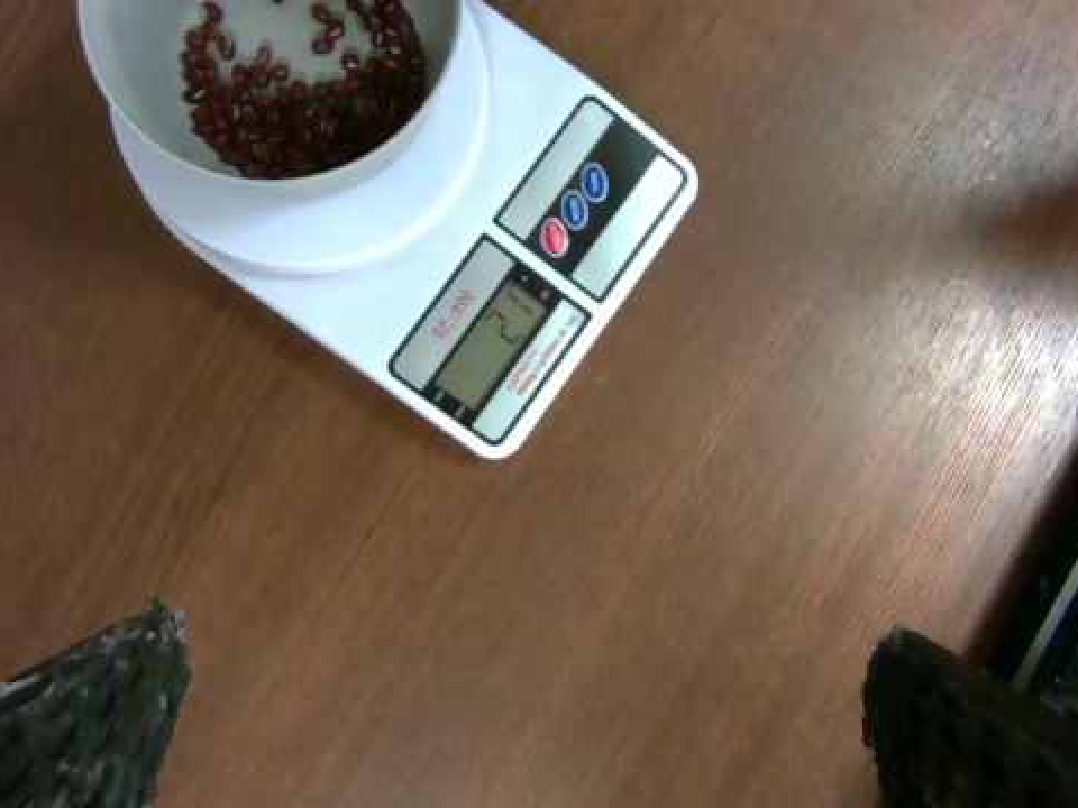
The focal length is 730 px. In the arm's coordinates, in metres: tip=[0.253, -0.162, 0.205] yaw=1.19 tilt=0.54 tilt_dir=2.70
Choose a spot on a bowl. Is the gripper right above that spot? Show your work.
Bowl: pixel (129, 79)
Spot straight below the gripper: (515, 526)
Offset right in the image ≈ -0.131 m
Offset up in the image ≈ 0.151 m
Image right, in the arm's axes = (cos(yaw), sin(yaw)) = (cos(1.19), sin(1.19)) = (0.372, 0.928)
Image up, in the arm's axes = (-sin(yaw), cos(yaw)) = (-0.928, 0.372)
Move = offset right · image right + offset up · image up = -0.131 · (0.372, 0.928) + 0.151 · (-0.928, 0.372) = (-0.189, -0.065) m
New position = tip + move = (0.253, -0.162) + (-0.189, -0.065) = (0.064, -0.227) m
Distance to move = √((-0.189)² + (-0.065)²) = 0.200 m
Lined up (within 0.02 m)? 0.200 ≥ 0.02, so no
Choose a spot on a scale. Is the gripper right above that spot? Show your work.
Scale: pixel (454, 270)
Spot straight below the gripper: (515, 526)
Offset right in the image ≈ -0.026 m
Offset up in the image ≈ 0.104 m
Image right, in the arm's axes = (cos(yaw), sin(yaw)) = (cos(1.19), sin(1.19)) = (0.372, 0.928)
Image up, in the arm's axes = (-sin(yaw), cos(yaw)) = (-0.928, 0.372)
Move = offset right · image right + offset up · image up = -0.026 · (0.372, 0.928) + 0.104 · (-0.928, 0.372) = (-0.106, 0.015) m
New position = tip + move = (0.253, -0.162) + (-0.106, 0.015) = (0.147, -0.147) m
Distance to move = √((-0.106)² + 0.015²) = 0.107 m
Lined up (within 0.02 m)? 0.107 ≥ 0.02, so no
